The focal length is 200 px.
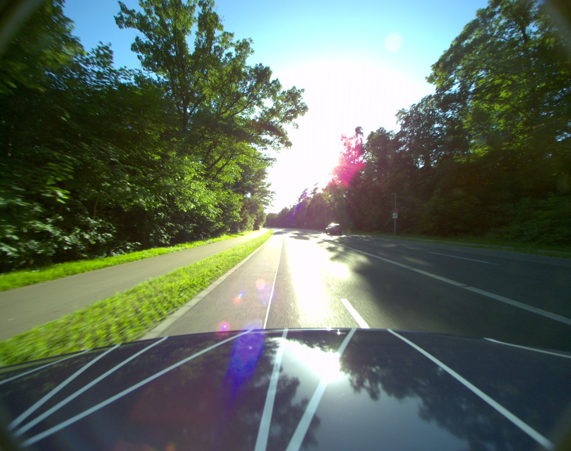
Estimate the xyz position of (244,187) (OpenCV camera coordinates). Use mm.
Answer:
(-11610, -10956, 55062)

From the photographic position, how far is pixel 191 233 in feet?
57.9

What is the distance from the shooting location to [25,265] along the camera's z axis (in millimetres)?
6666

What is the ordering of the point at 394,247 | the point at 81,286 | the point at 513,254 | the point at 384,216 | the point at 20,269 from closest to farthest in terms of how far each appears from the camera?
the point at 81,286 < the point at 20,269 < the point at 513,254 < the point at 394,247 < the point at 384,216

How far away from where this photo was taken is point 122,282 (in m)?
6.25

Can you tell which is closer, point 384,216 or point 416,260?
point 416,260

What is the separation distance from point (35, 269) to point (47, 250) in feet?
3.51

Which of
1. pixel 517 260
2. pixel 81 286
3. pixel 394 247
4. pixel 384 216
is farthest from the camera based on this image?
pixel 384 216

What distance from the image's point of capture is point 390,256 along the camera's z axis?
377 inches

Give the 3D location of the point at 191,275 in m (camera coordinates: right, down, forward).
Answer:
(-3.24, 1.62, 6.85)

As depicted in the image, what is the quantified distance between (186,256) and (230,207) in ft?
53.0

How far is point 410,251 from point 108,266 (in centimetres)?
1430

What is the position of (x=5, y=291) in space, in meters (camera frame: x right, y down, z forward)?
(-7.22, 1.62, 5.16)

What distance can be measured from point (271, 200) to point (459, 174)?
4223 centimetres

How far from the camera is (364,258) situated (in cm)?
956

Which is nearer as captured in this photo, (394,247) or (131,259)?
(131,259)

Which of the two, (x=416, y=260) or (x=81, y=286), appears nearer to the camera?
(x=81, y=286)

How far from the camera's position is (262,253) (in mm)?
12488

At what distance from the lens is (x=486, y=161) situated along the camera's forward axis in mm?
18507

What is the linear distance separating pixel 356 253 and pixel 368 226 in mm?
30551

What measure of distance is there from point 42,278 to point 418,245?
58.6 ft

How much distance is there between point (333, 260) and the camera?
29.7ft

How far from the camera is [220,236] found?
24.8 meters
